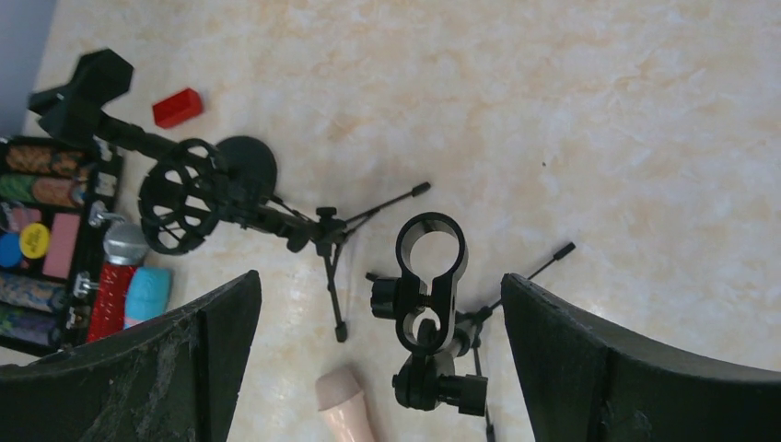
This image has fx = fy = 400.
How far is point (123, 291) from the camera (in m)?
0.509
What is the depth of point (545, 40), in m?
0.433
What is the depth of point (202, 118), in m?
0.546
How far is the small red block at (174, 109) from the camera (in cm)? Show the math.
Actual span ~ 7.1 cm
Edges: (154, 120), (200, 97)
Span in pixels = sqrt((200 - 154)**2 + (120 - 97)**2) = 51 px
Distance = focal length * actual span / span in pixels = 400 * 7.1 / 51 = 55.7 cm
